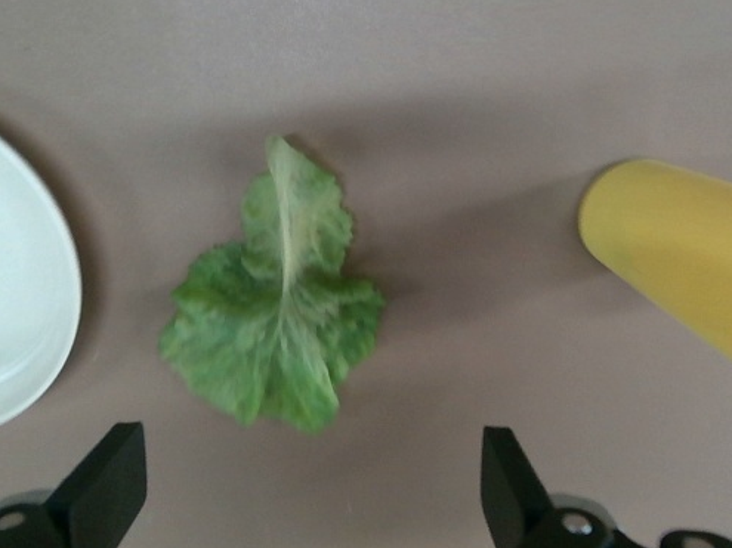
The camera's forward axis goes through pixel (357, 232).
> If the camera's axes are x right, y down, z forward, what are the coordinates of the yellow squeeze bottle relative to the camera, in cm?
(13.3, 1.6, 21.5)
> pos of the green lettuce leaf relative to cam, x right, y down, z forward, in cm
(-4.7, 4.9, 32.1)
